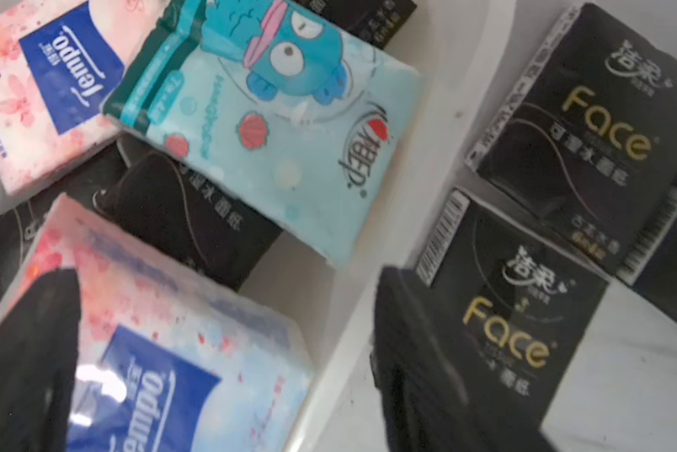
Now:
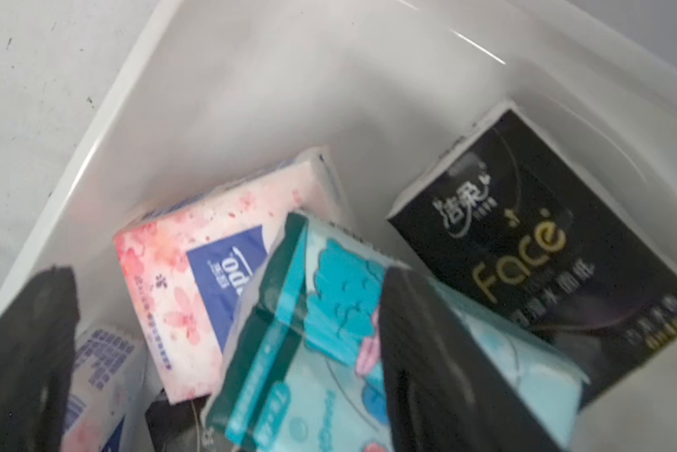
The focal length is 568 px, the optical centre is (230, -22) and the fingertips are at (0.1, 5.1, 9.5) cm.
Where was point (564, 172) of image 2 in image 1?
out of view
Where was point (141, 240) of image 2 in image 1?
out of view
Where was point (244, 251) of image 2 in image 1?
[74, 27]
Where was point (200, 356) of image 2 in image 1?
[35, 135]
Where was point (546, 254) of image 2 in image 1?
out of view
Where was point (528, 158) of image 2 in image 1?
out of view
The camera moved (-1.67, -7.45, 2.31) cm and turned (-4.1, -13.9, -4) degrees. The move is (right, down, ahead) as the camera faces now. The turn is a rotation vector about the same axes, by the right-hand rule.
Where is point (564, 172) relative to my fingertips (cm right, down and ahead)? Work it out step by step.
Same point in image 1: out of view, so can't triangulate
Depth by eye: about 14.7 cm
Right of the camera: about 8.7 cm
Down from the camera: about 4.7 cm
From the fingertips = (right, down, depth) - fingertips = (8.7, 4.7, 14.7) - (0.1, 5.1, 9.5) = (8.6, -0.4, 5.2) cm
Between the fingers? no
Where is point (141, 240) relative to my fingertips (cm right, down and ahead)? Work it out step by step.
Same point in image 1: out of view, so can't triangulate
Depth by eye: about 18.2 cm
Right of the camera: about -2.8 cm
Down from the camera: about 7.8 cm
From the fingertips = (right, down, depth) - fingertips = (-2.8, 7.8, 18.2) - (0.1, 5.1, 9.5) = (-2.9, 2.7, 8.7) cm
Between the fingers? no
